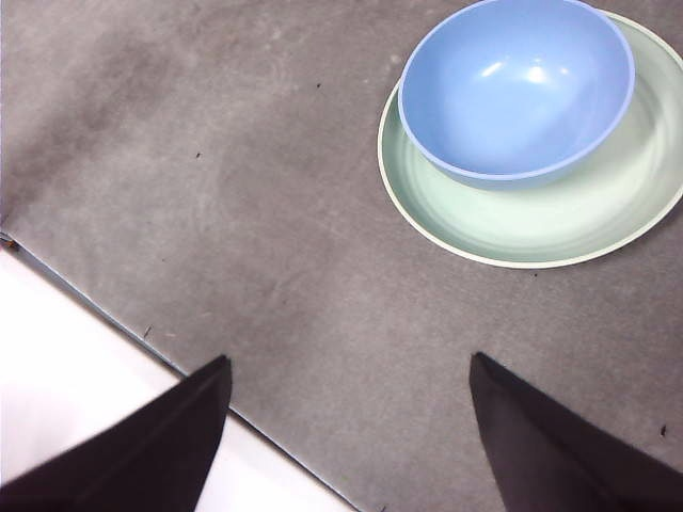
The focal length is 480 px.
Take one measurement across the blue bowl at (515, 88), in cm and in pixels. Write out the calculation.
True size ≈ 13.6 cm
Opposite edges: (399, 94), (632, 94)
Size in pixels = 632 − 399 = 233 px
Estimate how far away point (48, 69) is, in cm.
53.9
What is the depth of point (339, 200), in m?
0.370
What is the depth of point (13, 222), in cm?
46.8
